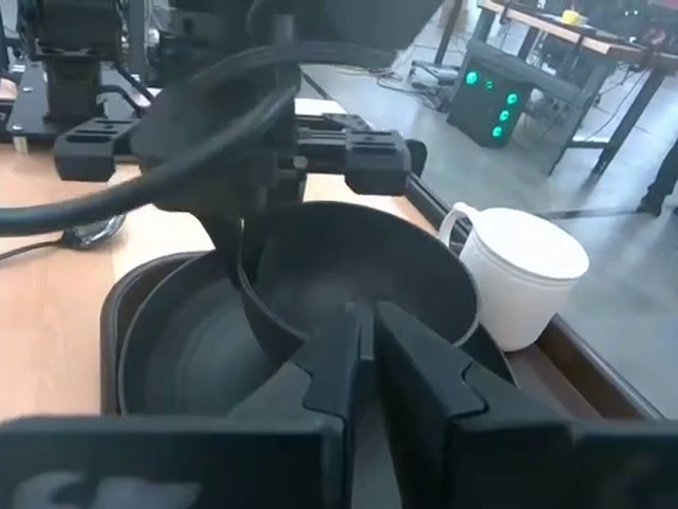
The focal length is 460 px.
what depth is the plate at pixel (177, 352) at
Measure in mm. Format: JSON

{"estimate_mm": 287}

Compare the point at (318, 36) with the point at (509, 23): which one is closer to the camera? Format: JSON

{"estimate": "point at (318, 36)"}

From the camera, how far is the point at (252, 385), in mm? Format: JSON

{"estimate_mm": 294}

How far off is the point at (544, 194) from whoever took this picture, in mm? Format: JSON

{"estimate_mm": 3106}

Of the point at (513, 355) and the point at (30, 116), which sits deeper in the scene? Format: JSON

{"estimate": "point at (30, 116)"}

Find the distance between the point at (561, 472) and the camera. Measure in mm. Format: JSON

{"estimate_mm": 39}

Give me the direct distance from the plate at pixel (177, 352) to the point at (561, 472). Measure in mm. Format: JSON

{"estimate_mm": 280}

